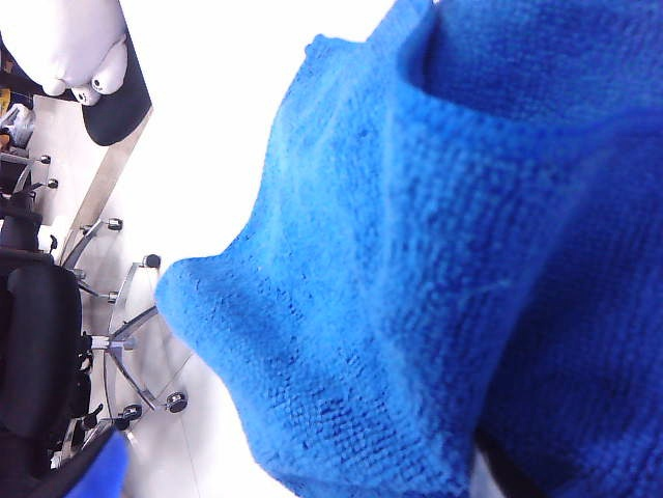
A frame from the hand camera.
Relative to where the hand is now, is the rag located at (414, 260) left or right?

right

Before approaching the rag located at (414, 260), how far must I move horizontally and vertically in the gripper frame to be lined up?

2.5 cm right; 2.9 cm up

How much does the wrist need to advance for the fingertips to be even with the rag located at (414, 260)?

2.0 cm

